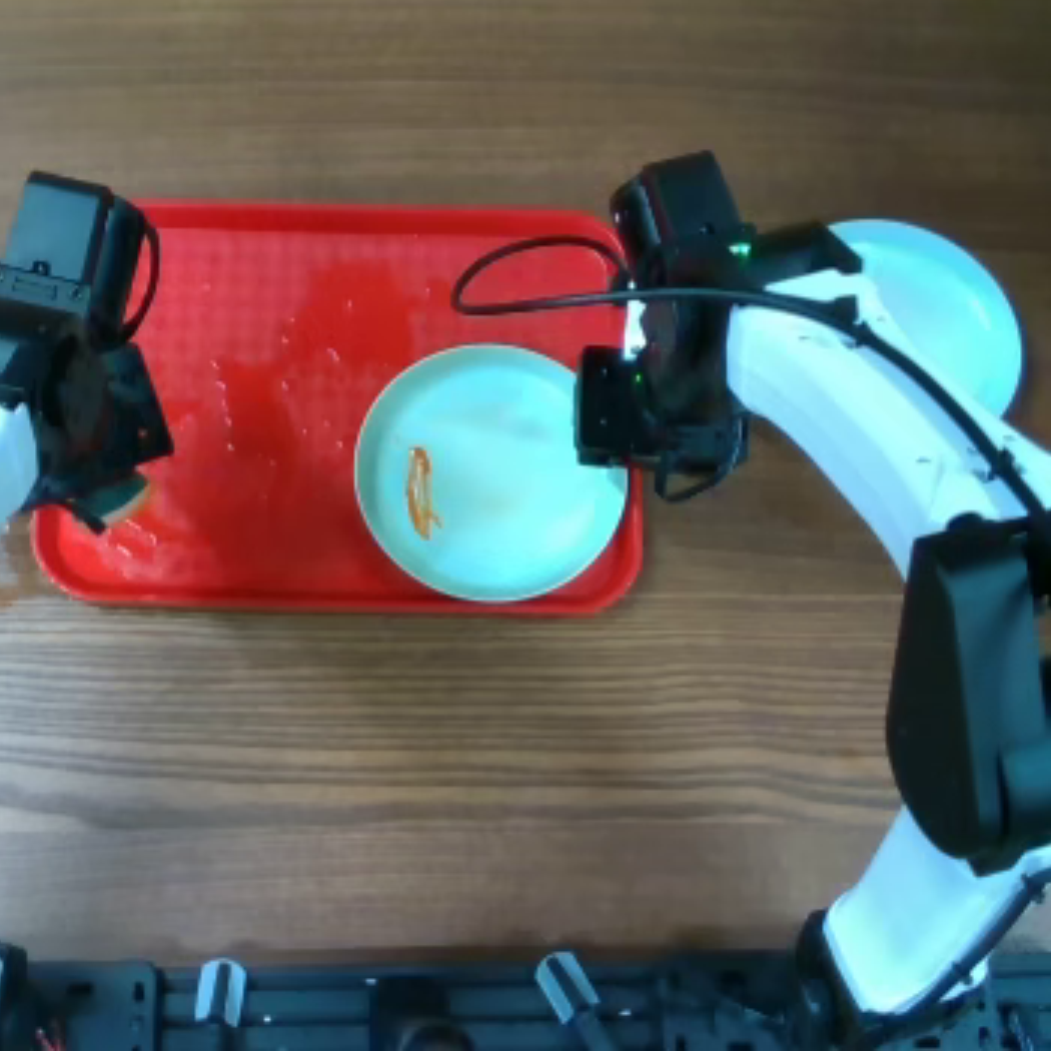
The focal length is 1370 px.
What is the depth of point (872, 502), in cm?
54.6
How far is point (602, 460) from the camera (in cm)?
82.6
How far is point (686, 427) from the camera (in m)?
0.766
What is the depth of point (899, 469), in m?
0.516
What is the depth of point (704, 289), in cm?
63.9
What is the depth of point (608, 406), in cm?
80.6
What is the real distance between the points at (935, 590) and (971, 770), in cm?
6.4
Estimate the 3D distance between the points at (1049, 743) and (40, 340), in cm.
40.1
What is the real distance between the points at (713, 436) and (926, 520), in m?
0.320
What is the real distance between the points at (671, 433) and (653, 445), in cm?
2.5
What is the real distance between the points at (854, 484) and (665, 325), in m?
0.141
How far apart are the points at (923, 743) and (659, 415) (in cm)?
30.2
